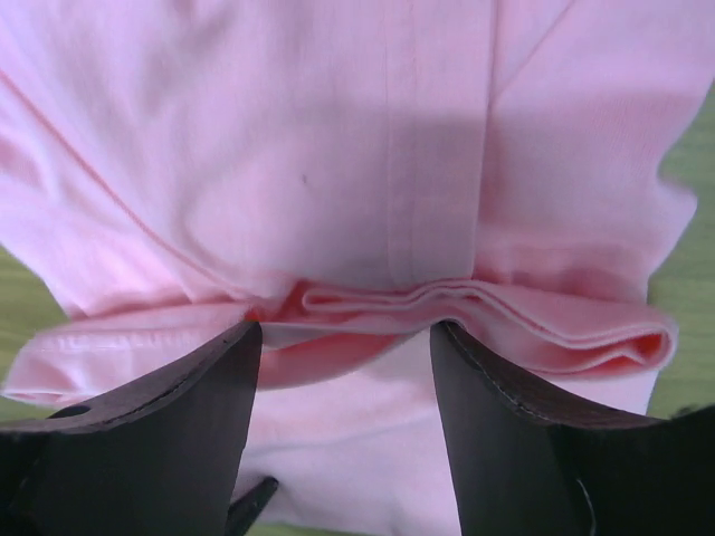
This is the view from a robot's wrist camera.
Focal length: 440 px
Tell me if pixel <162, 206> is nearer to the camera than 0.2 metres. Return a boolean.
True
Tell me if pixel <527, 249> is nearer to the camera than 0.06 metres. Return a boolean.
False
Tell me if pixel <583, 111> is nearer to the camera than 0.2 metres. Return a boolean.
True
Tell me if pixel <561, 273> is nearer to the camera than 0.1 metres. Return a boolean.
False
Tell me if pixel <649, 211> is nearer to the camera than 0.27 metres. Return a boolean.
True
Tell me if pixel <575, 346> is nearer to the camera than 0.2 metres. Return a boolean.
True
